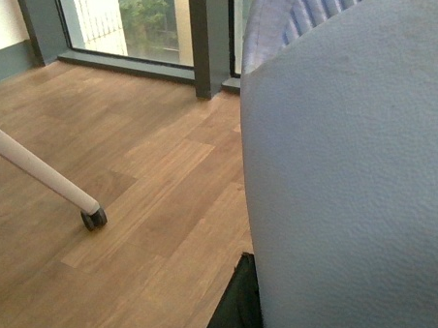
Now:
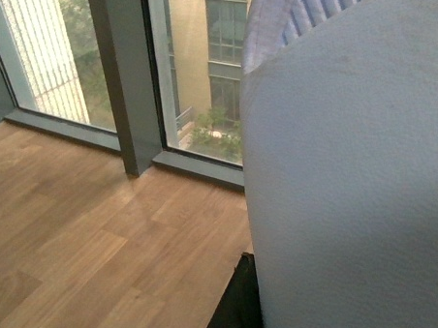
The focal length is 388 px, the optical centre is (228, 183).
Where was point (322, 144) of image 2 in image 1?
moved
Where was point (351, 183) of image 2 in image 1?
moved
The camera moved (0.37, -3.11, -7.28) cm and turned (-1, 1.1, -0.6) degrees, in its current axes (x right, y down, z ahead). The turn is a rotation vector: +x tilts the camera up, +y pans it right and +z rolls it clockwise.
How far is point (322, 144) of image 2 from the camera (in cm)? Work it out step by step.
In image 1: it moved, so can't triangulate
Depth ≈ 6.7 cm
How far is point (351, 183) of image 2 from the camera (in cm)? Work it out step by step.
In image 1: it moved, so can't triangulate
Depth ≈ 6.4 cm
